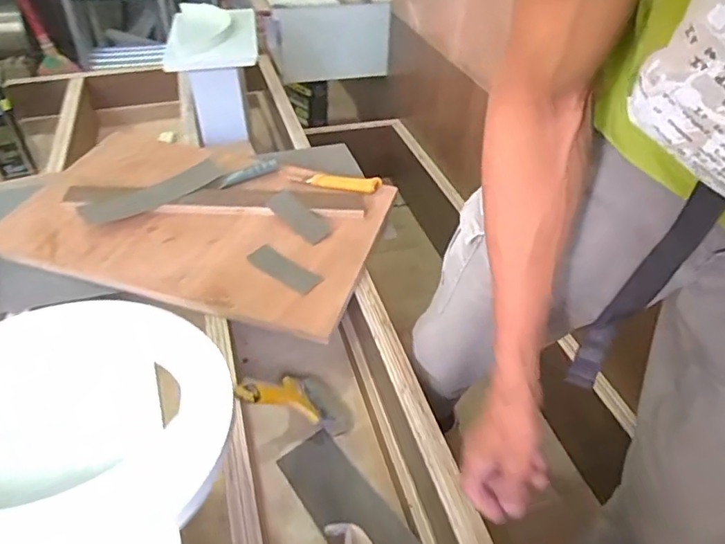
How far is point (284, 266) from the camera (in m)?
0.921
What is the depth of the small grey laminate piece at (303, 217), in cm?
102.0
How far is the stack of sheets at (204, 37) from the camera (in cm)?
130.0
